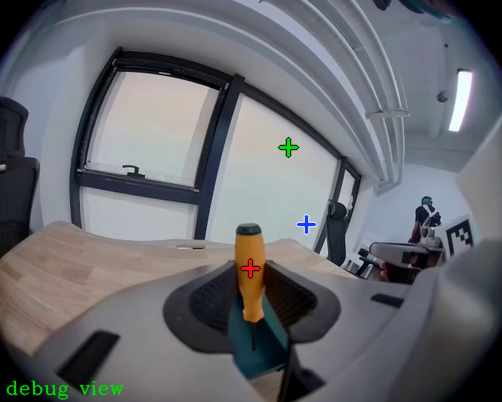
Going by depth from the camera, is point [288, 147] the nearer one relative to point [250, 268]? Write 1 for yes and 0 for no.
0
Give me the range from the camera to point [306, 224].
143.8 centimetres
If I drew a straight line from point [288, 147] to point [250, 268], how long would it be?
114.3 centimetres
